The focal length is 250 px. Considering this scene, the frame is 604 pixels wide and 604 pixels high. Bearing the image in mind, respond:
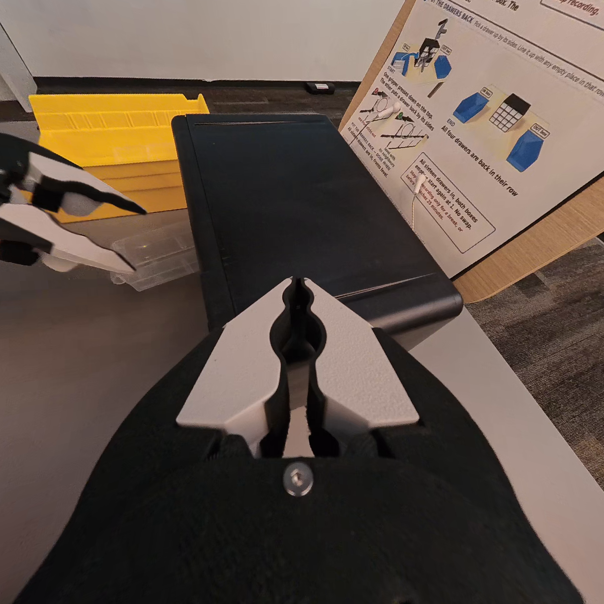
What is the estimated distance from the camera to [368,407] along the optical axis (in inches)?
2.67

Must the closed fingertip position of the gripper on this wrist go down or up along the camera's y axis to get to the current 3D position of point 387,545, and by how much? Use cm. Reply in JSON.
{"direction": "down", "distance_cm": 5.3}

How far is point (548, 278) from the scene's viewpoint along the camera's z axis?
1.580 meters

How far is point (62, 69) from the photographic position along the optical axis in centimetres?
195.1

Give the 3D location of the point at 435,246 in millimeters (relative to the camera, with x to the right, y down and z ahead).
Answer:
(145, -61, 275)

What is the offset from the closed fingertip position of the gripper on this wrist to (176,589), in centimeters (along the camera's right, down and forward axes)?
(-1.7, 5.6, -11.5)

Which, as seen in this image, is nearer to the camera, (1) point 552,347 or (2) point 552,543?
(2) point 552,543

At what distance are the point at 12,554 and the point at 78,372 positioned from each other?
6.42 inches

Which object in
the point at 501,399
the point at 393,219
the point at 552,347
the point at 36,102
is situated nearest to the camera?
the point at 393,219

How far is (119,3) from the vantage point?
1.801 metres

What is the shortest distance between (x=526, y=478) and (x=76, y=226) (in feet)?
2.458

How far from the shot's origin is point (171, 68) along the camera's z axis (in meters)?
2.163

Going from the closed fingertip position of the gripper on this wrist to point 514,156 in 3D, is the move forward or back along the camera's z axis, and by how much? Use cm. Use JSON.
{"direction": "forward", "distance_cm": 6.7}

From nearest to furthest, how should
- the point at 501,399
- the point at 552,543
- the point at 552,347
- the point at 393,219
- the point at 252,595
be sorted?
the point at 252,595
the point at 393,219
the point at 552,543
the point at 501,399
the point at 552,347

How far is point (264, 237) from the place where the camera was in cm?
17.5

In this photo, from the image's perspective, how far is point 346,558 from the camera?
41 millimetres

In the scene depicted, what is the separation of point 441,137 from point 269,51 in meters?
2.954

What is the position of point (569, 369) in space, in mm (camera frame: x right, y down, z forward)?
(1314, 330, 1246)

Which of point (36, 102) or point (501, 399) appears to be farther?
point (36, 102)

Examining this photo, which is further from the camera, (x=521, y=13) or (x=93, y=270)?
(x=93, y=270)

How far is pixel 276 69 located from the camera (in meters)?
2.425

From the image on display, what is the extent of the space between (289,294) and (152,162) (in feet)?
1.295

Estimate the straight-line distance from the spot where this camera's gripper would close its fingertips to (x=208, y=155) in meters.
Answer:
0.148

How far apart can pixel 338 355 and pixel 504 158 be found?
0.265m

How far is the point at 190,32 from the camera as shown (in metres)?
2.035

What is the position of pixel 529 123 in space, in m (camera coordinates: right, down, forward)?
(0.189, -0.149, 0.211)

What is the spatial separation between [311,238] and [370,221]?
5.2 cm
